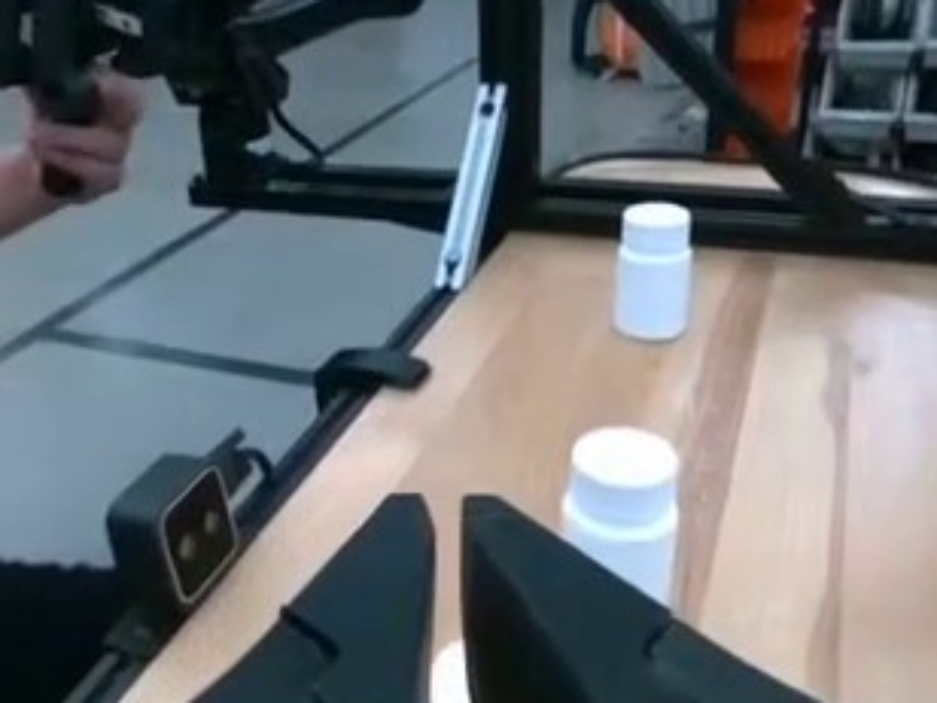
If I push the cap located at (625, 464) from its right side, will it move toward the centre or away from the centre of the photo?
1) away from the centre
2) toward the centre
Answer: 2) toward the centre
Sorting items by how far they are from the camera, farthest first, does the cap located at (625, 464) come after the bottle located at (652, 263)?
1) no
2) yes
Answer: 2) yes
